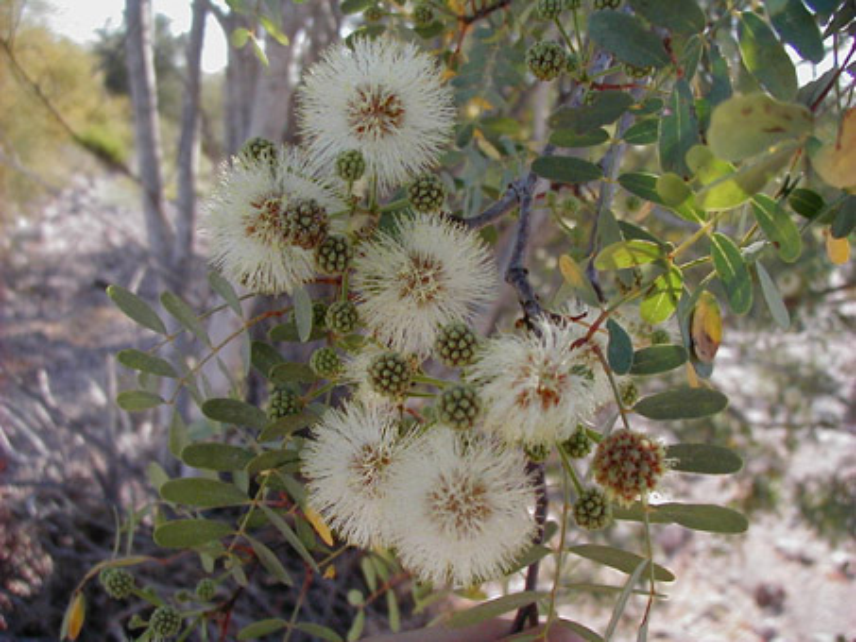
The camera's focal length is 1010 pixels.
would the white pompom flower at [460, 508] be more than 0.41 in across Yes.
Which is the closer of the two, the small oval leaflet at [683, 403] or the flower head at [376, 108]? The small oval leaflet.
If you measured the green leaf at [688, 516] with a tape, what would you get along its longest side in inches? About 0.9 in.
From the image, estimate how long the yellowing leaf at [705, 327] really is. Report lengths in inches. About 0.6 in.
Test: the flower head at [376, 108] width greater than 0.4 in? Yes.
Estimate how far from the lens the yellowing leaf at [705, 327] is. Report lengths in inches. About 6.1 in.
